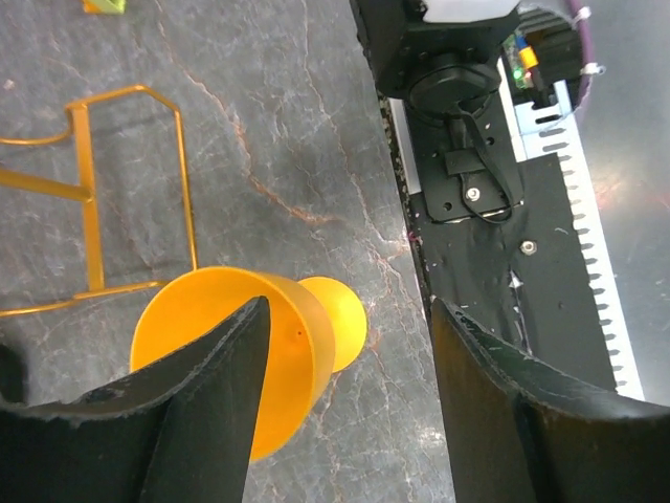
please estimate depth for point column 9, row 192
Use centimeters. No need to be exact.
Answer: 42 cm
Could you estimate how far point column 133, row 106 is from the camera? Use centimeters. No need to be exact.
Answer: 40 cm
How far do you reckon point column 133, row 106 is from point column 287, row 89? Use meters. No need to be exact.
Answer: 0.14 m
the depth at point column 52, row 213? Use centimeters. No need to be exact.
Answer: 41 cm
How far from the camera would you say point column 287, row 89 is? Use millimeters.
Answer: 371 mm
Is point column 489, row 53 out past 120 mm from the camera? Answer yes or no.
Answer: yes
